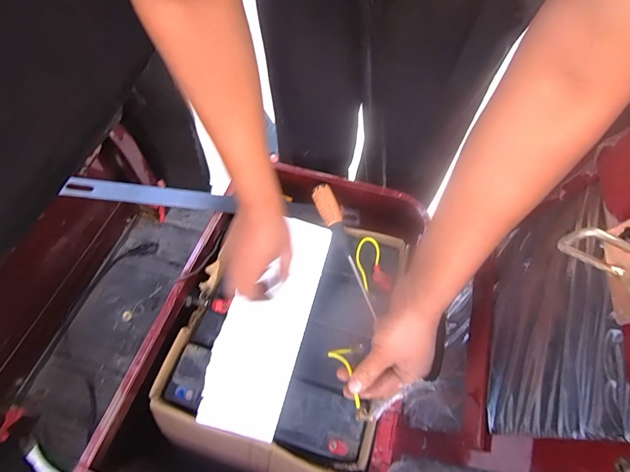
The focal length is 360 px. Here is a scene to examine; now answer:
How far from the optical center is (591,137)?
27.0 centimetres

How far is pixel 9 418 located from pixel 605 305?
0.83 metres

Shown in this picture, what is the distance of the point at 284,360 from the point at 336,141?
0.34 m

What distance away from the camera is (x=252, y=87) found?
1.101ft

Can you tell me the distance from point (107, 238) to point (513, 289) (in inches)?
32.43

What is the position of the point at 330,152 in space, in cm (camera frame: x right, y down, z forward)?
(2.5, -13.8, 59.5)

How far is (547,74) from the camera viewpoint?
0.843 feet

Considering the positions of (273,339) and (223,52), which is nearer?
(223,52)

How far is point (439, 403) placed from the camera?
34.3 cm

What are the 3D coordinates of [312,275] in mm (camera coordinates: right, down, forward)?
(-4, 58, 529)

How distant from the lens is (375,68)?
45.6cm

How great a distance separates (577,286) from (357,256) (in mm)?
340

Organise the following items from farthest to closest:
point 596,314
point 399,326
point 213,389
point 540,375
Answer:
point 213,389 > point 399,326 > point 540,375 > point 596,314

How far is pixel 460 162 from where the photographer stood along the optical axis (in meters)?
0.34

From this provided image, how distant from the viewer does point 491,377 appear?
289 mm

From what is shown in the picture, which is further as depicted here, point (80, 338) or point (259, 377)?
point (80, 338)

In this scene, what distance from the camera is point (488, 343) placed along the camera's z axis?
12.07 inches

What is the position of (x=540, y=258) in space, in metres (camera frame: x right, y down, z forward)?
(0.181, 0.018, 0.289)

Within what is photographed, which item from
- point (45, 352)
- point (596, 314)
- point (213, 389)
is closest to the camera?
point (596, 314)

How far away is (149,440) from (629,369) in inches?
22.17

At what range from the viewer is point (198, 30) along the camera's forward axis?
0.28 meters

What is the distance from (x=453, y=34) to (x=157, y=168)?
2.382 feet
